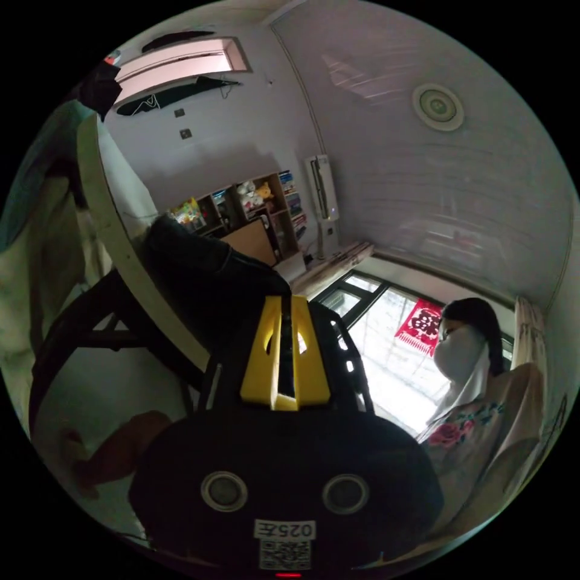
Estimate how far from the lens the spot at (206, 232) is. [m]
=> 1.49
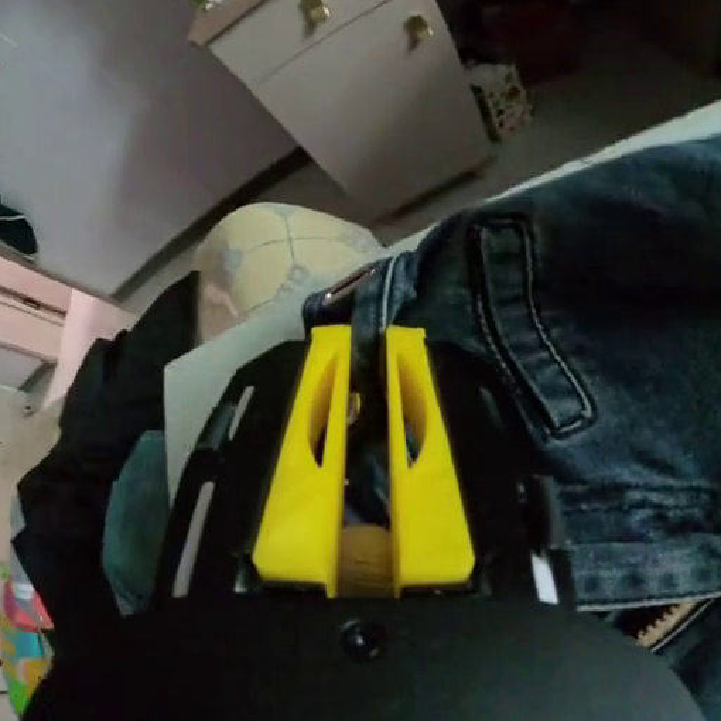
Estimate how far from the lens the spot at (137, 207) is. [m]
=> 1.96
